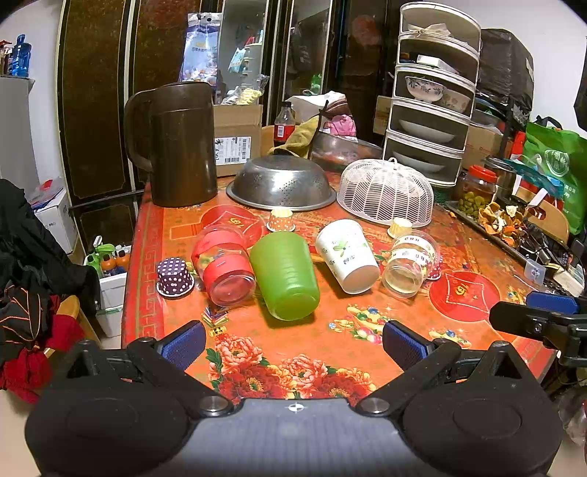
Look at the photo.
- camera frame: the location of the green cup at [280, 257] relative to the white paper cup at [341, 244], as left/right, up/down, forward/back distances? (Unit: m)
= left: 0.071, down: 0.016, back: 0.044
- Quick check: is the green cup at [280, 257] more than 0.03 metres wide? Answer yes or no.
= Yes
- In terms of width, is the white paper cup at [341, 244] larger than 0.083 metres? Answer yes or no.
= No
